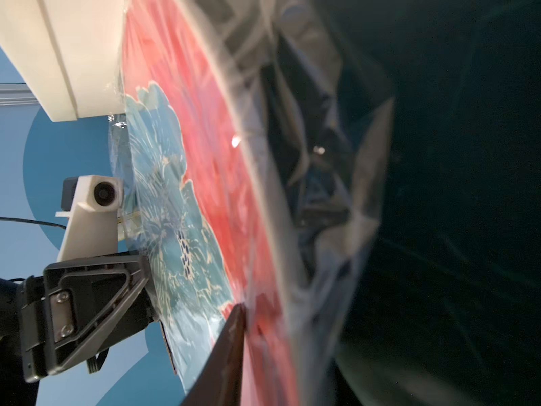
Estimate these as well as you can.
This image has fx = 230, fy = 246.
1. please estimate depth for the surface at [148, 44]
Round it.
roughly 4 inches
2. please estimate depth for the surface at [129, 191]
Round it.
roughly 8 inches
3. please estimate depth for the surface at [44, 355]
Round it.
roughly 6 inches
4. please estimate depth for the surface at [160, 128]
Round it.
roughly 5 inches
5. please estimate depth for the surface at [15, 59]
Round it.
roughly 5 inches
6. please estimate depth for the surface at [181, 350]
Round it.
roughly 7 inches
